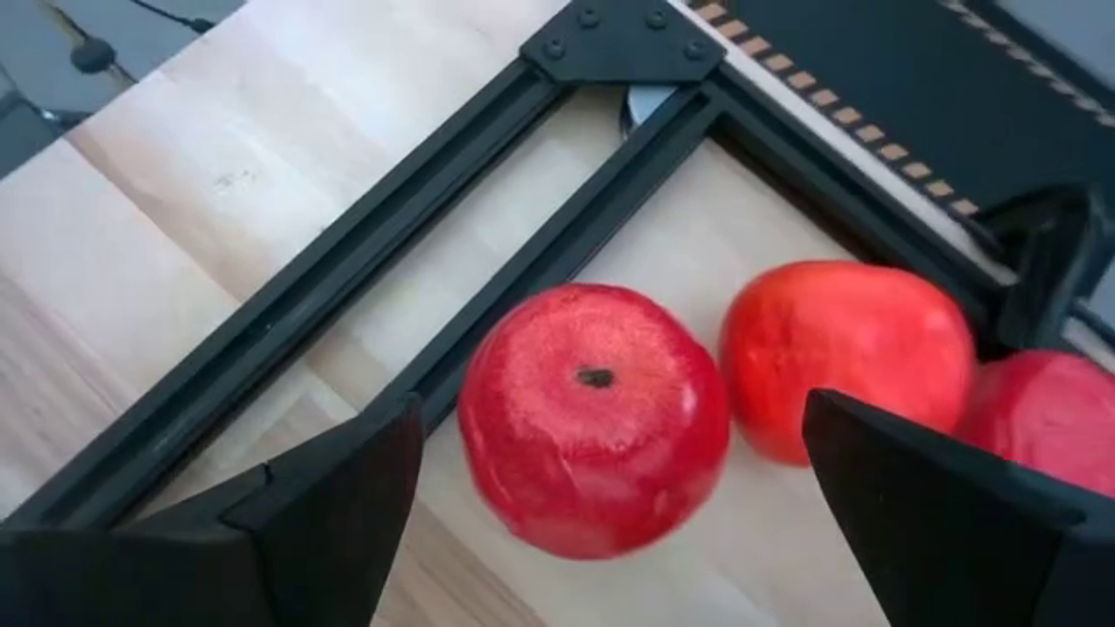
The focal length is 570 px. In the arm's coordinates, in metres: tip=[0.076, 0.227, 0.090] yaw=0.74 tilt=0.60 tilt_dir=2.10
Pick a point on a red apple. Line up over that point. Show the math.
Red apple: pixel (594, 401)
Going straight down, the gripper lands at: (586, 426)
Error right in the image ≈ 0.003 m
Error up in the image ≈ 0.006 m
Image right, in the arm's axes = (cos(yaw), sin(yaw)) = (cos(0.74), sin(0.74)) = (0.738, 0.674)
Image up, in the arm's axes = (-sin(yaw), cos(yaw)) = (-0.674, 0.738)
Move = error right * image right + error up * image up = 0.003 * (0.738, 0.674) + 0.006 * (-0.674, 0.738) = (-0.002, 0.006) m
Goal = tip + move = (0.076, 0.227) + (-0.002, 0.006) = (0.074, 0.233) m
Distance to move = sqrt((-0.002)^2 + 0.006^2) = 0.006 m
Lined up to begin with (within 0.02 m)? 0.006 < 0.02, so yes
